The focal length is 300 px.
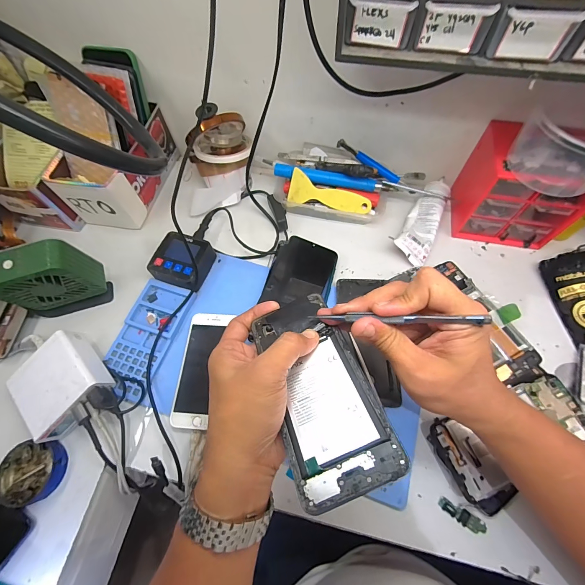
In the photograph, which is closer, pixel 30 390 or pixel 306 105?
pixel 30 390

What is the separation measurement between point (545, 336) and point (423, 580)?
319mm

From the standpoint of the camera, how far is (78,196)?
0.422 metres

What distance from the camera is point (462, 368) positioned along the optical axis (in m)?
0.207

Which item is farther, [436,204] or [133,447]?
[436,204]

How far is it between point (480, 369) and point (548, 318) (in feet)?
0.896

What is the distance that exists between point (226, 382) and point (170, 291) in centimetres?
23.7

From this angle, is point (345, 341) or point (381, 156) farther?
point (381, 156)

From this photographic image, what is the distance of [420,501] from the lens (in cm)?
30.9

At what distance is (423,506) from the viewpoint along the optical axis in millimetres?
307

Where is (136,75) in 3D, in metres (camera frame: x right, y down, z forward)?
(-0.219, -0.304, 0.417)

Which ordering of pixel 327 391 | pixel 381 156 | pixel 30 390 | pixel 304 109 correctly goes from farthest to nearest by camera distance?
pixel 381 156, pixel 304 109, pixel 30 390, pixel 327 391

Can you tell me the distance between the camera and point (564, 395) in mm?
330

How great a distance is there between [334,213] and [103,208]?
34.1 centimetres

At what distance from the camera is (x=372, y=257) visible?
0.442m

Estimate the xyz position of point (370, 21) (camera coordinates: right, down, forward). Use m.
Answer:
(0.061, -0.213, 0.235)

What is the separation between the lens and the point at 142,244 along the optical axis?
1.506ft

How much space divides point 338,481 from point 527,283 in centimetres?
38.8

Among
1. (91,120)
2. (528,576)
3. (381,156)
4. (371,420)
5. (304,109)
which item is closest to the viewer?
(371,420)

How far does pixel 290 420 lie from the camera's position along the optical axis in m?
0.226

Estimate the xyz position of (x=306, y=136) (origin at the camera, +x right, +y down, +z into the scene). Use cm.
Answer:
(2.2, -24.3, 46.4)

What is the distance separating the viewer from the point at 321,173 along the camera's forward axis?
44.9cm

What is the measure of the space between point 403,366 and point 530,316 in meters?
0.288
